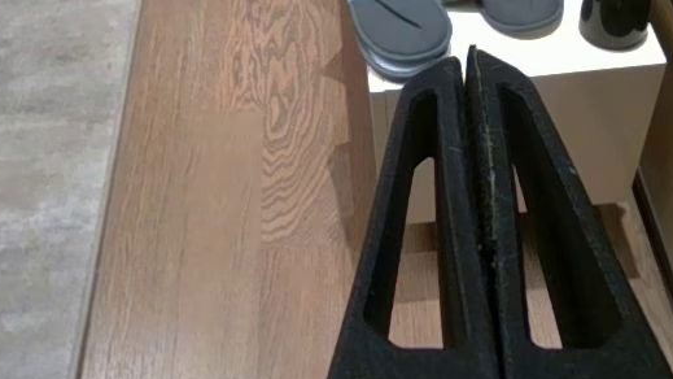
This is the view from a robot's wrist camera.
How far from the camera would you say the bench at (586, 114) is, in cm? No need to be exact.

111cm.

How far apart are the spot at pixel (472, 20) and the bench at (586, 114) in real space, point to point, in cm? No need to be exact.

They're about 20cm apart.

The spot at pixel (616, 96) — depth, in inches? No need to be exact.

About 43in.

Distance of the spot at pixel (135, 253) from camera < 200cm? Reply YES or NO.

YES

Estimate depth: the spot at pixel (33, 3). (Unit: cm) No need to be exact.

It's 182cm away.

